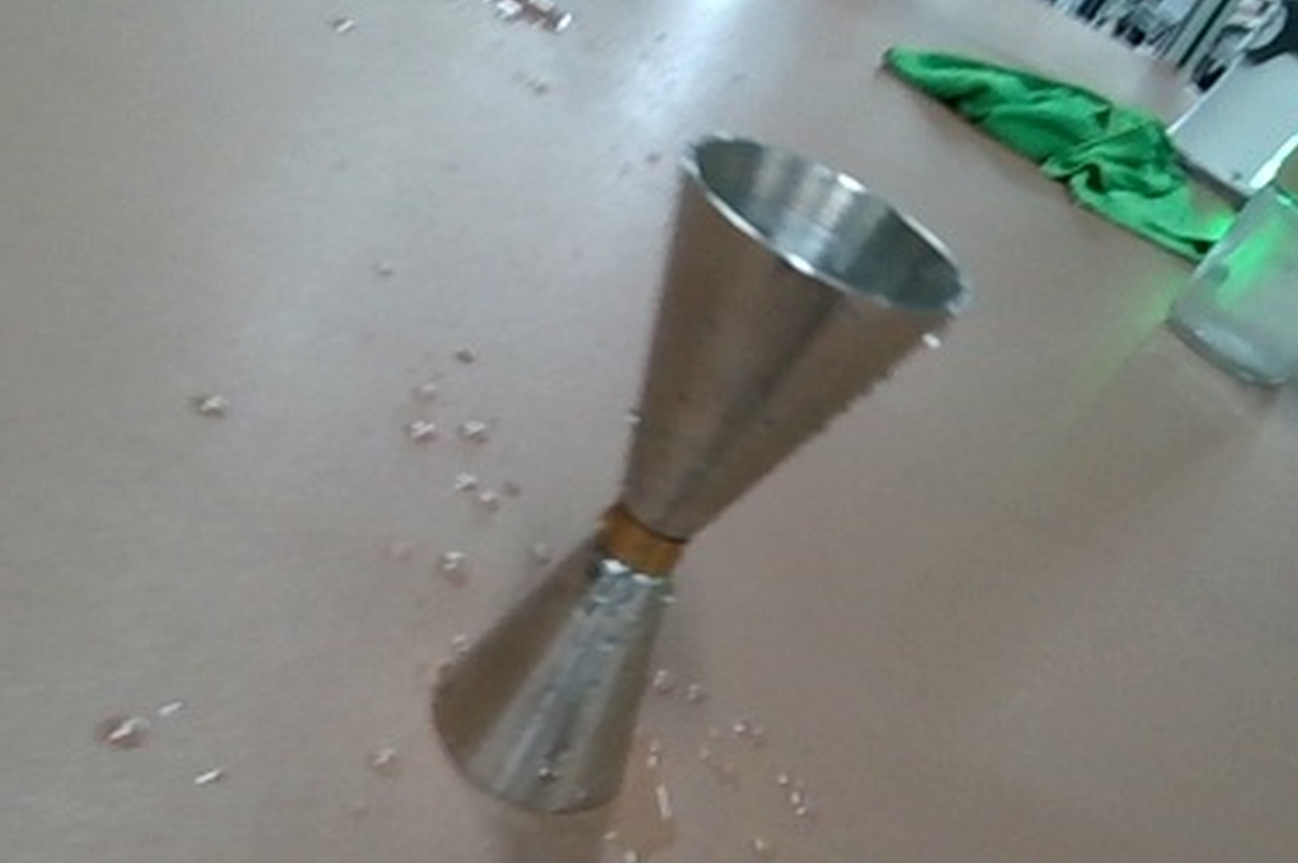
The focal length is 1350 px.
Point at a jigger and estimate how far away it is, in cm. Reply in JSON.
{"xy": [805, 287], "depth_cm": 18.5}
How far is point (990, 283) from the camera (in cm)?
63.6
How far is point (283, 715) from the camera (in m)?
0.244
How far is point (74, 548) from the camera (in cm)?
25.5
